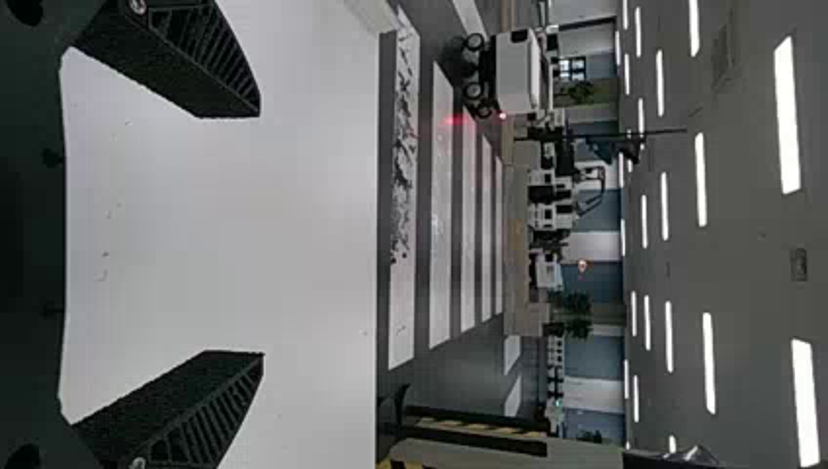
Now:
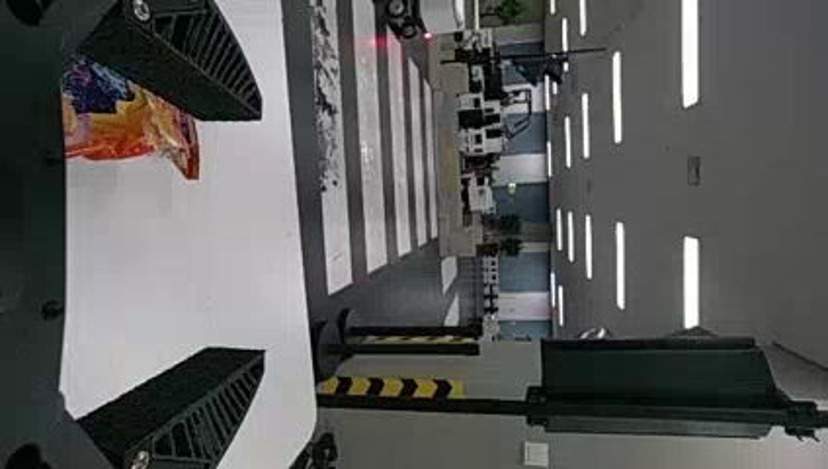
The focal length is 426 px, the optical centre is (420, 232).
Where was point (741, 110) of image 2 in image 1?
out of view
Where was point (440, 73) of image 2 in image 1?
[512, 149]
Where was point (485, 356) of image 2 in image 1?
[552, 459]
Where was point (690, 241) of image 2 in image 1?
[799, 344]
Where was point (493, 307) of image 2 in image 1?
[557, 392]
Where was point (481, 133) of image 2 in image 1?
[551, 209]
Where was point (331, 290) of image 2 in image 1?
[391, 364]
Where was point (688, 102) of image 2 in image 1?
[788, 188]
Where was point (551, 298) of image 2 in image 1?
[624, 388]
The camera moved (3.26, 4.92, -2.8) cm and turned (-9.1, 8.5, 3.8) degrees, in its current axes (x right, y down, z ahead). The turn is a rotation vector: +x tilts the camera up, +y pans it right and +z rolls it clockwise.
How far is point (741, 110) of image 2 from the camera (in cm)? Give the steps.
Same point in image 1: out of view, so can't triangulate
Depth by eye ≈ 294.0 cm
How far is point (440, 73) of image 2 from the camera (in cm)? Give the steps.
Same point in image 1: (512, 149)
Lens distortion: small
Corrected for the turn = (512, 149) rotated by (9.1, -8.5, -3.8) degrees = (442, 74)
Disparity in x = 442 - 440 = 2 px, too small to triangulate
Depth by eye ≈ 652.9 cm
